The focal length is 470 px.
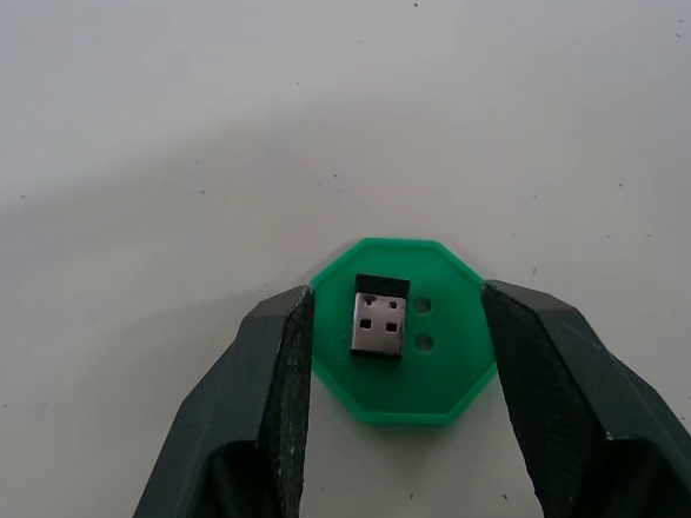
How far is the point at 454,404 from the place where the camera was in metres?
0.101

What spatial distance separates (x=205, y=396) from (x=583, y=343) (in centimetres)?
5.5

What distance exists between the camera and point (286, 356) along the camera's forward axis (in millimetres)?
72

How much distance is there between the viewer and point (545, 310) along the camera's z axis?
0.246 ft

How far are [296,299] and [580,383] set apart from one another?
4.9cm

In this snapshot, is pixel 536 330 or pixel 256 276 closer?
pixel 536 330

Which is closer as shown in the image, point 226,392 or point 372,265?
point 226,392

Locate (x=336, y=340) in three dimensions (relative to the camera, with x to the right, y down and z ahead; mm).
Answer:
(-2, 19, 109)

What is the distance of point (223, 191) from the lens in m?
0.137

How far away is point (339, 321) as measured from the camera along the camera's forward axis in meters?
0.111

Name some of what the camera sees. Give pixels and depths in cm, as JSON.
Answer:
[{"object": "tiny dark receiver", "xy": [380, 320], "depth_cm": 10.9}, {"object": "green round disc", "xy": [445, 376], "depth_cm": 10.5}]

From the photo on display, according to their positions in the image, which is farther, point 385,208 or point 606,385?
point 385,208

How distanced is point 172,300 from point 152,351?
14 millimetres

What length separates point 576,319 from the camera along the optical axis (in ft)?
0.237

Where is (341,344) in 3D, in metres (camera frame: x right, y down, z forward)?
(-0.001, 0.020, 0.108)

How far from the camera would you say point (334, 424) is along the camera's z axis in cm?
10.1

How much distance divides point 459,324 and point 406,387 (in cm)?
2.1

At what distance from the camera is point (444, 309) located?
4.49 inches
